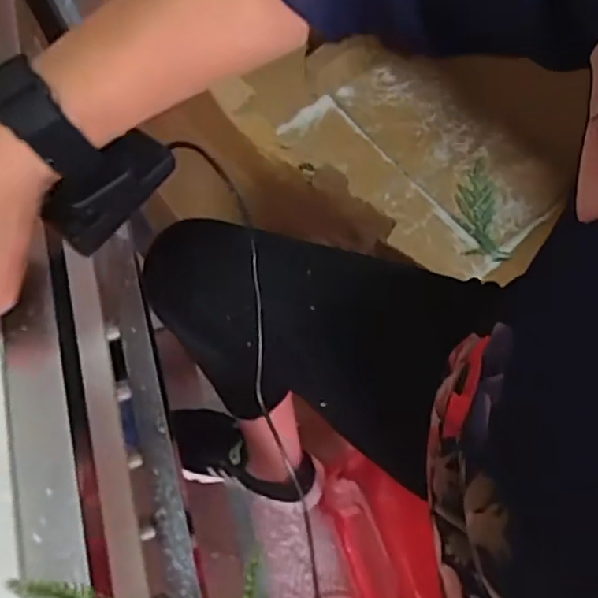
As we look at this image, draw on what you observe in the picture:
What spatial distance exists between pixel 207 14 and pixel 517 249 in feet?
3.273

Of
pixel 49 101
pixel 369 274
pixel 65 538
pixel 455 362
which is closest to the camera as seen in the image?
pixel 49 101

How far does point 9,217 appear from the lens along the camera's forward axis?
30.5 centimetres

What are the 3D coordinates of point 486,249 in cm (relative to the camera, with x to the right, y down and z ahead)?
(36.7, -9.7, 118.2)

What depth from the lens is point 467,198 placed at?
4.048ft

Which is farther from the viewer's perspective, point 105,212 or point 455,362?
point 455,362

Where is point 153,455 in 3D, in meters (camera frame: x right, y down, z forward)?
(-0.120, 0.130, 0.552)

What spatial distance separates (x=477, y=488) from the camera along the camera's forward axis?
33.7 cm

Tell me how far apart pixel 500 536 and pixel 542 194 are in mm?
1067

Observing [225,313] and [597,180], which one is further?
[225,313]

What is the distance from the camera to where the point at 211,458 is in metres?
0.896

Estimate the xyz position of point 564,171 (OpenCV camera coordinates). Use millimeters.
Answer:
(568, -273, 1266)

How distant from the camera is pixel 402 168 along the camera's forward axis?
130.1 centimetres

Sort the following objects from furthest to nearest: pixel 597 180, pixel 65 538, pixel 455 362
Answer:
pixel 455 362 > pixel 65 538 > pixel 597 180

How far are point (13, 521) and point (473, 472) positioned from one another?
234 mm

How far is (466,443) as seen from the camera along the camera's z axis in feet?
1.152

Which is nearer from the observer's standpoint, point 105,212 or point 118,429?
point 105,212

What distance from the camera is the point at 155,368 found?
1.917 feet

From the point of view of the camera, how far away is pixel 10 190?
0.297m

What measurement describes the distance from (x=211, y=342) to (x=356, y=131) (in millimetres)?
847

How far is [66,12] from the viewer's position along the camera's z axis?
120.5 cm

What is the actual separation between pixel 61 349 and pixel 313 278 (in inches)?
9.42

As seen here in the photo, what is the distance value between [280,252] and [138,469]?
0.220 m
